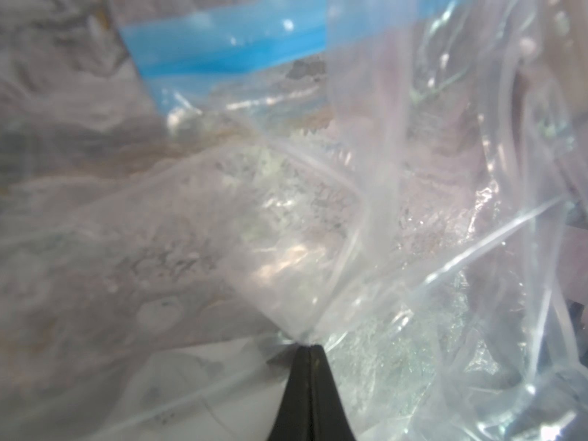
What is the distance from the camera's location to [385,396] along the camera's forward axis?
0.134m

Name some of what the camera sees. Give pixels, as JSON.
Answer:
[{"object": "crinkly clear bag", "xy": [381, 229]}]

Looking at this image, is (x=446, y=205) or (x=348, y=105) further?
(x=446, y=205)

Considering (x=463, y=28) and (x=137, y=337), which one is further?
(x=463, y=28)

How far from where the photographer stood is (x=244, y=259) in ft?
0.250

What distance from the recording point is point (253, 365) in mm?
88

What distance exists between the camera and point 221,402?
86 mm

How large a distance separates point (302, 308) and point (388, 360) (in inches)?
2.77

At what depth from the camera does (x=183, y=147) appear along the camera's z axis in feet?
0.200

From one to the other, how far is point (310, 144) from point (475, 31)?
86mm

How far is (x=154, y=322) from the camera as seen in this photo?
6.9 centimetres

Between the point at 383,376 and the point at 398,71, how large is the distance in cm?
13.5

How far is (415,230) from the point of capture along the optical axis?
111 mm

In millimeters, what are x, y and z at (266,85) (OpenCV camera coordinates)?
(-7, -33, 65)

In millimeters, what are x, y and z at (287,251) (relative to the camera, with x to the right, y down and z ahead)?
(-2, 9, 82)

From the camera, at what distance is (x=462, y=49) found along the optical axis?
0.306 ft

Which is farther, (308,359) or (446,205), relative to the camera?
(446,205)

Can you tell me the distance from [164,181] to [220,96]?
0.023 metres
